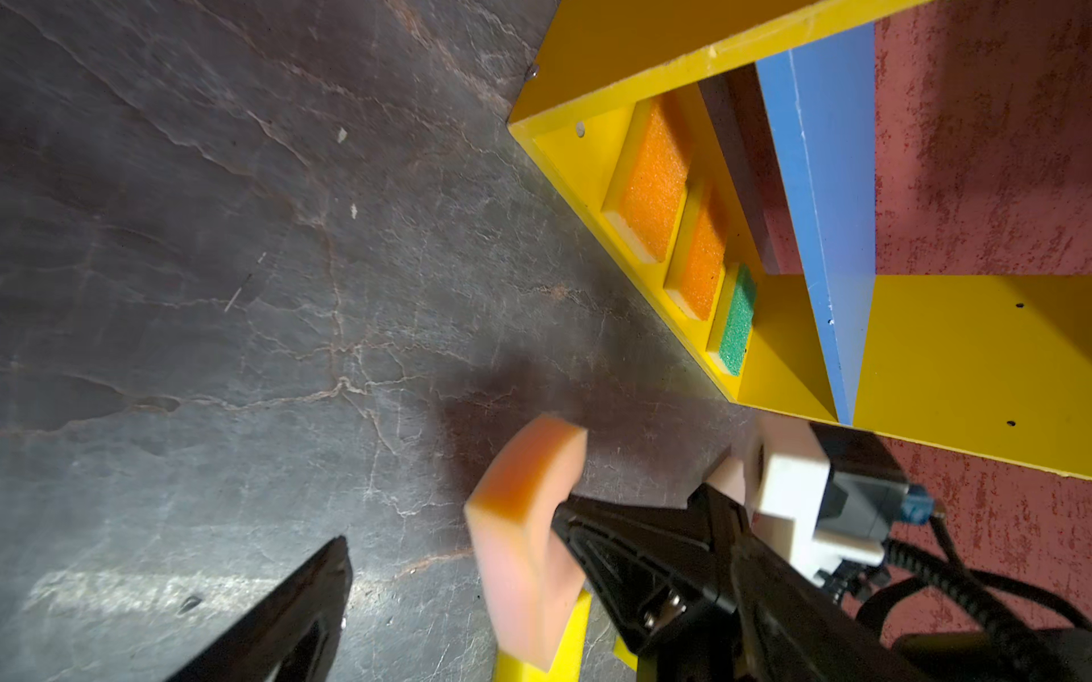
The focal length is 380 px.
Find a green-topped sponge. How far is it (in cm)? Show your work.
Pixel: (729, 332)
Edges: (721, 370), (746, 265)
Span in pixels = sqrt((746 - 721)**2 + (370 - 265)**2) = 108 px
Actual span ~ 12.3 cm
Distance = focal length * actual span / span in pixels = 380 * 12.3 / 108 = 43.3 cm
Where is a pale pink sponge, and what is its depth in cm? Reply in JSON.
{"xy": [532, 578], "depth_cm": 17.9}
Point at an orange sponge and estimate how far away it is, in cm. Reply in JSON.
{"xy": [646, 190], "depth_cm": 28.7}
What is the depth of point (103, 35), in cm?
11.6
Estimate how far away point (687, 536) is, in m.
0.19
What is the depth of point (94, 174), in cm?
11.7
